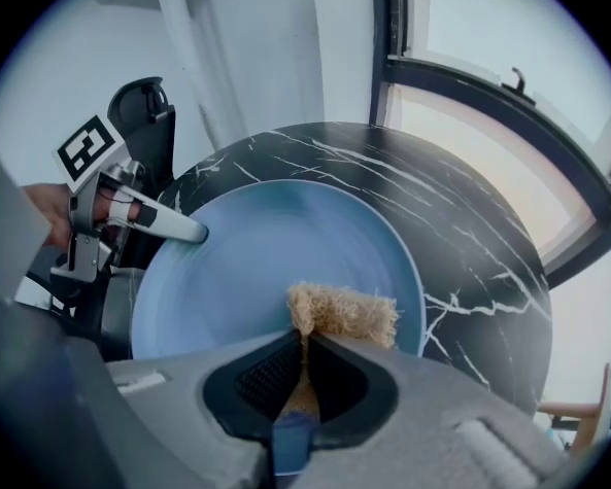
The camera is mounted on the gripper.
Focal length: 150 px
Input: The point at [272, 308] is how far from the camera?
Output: 12.5 centimetres
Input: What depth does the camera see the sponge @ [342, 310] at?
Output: 9.7 centimetres
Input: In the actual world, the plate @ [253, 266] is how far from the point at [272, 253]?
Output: 2.2 centimetres
